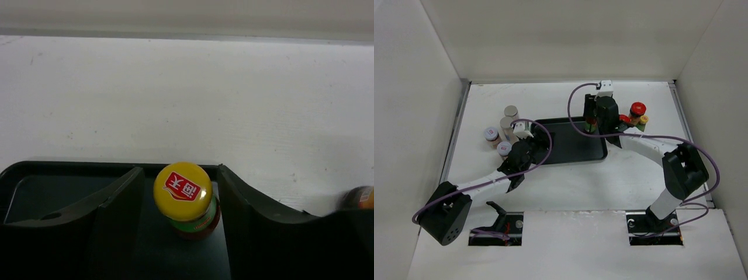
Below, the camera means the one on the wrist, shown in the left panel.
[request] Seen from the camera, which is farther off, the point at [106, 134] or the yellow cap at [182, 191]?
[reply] It's the point at [106, 134].
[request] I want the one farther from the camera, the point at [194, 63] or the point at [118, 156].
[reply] The point at [194, 63] is deeper.
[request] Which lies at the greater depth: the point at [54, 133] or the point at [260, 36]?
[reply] The point at [260, 36] is farther.
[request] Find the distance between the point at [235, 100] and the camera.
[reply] Roughly 36.5 centimetres.
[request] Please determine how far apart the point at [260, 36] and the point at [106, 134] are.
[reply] They're about 32.7 centimetres apart.
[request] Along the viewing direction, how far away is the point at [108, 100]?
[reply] Around 38.4 centimetres.
